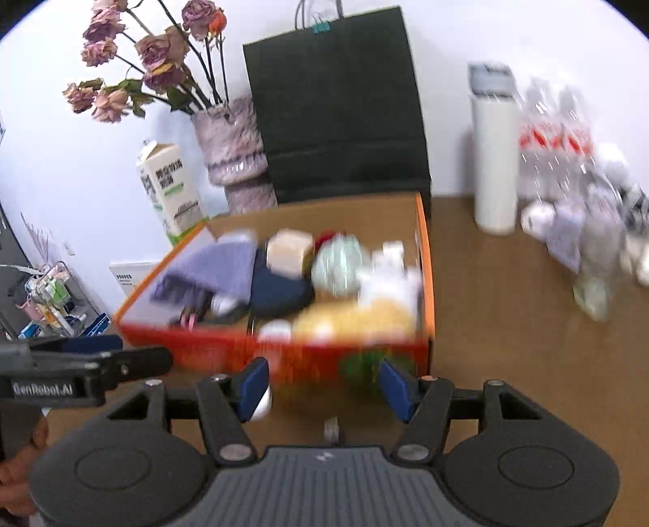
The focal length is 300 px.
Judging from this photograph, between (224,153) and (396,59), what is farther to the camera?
(224,153)

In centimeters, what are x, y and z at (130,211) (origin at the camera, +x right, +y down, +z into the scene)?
(-61.6, -25.2, 78.5)

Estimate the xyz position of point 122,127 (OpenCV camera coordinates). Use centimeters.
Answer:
(-54.8, -44.1, 58.4)

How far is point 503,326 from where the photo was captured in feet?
0.817

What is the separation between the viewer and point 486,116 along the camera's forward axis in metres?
0.281

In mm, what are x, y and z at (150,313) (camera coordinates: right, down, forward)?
(-213, 28, 323)

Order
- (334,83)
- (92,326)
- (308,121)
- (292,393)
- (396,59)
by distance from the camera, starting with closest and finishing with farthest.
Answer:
1. (292,393)
2. (396,59)
3. (334,83)
4. (308,121)
5. (92,326)

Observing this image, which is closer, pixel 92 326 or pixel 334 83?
pixel 334 83

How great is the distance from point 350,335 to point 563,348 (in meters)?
0.201

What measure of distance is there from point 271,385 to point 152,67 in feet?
1.447

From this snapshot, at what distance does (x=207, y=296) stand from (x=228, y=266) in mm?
53

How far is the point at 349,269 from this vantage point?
286 millimetres

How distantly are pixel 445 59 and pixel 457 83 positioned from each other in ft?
0.149

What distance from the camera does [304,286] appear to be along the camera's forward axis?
12.56 inches

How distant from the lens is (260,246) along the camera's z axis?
39.4 cm

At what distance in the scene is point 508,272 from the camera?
0.998 ft

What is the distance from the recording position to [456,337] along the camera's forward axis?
255 millimetres

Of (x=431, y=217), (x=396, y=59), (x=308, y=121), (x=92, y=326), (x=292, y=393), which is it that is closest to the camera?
(x=292, y=393)

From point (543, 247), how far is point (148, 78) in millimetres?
597

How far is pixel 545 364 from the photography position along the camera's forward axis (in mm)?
205

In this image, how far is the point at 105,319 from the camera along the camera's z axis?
1355 mm

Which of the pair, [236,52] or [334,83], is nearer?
[334,83]

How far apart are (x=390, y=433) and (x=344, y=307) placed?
10.5cm
